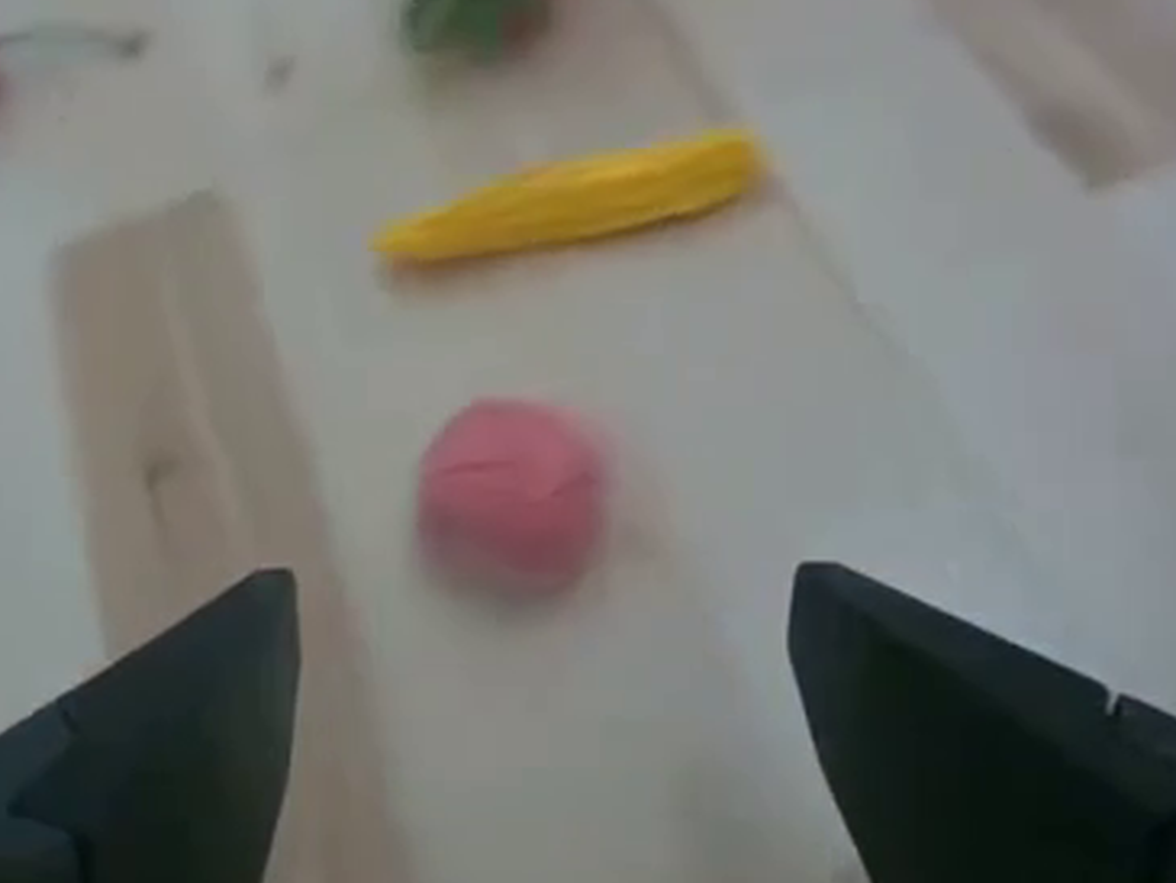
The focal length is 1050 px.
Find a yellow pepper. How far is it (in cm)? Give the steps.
Position in the image: (575, 198)
Edge pixels: (371, 245), (762, 162)
Span in pixels = √((762 - 371)² + (245 - 162)²) = 400 px
Physical span ≈ 6.9 cm
Depth = focal length × physical span / span in pixels = 1050 × 6.9 / 400 = 18.1 cm
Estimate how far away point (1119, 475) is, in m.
0.151
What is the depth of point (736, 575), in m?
0.154
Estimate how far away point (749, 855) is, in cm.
13.6
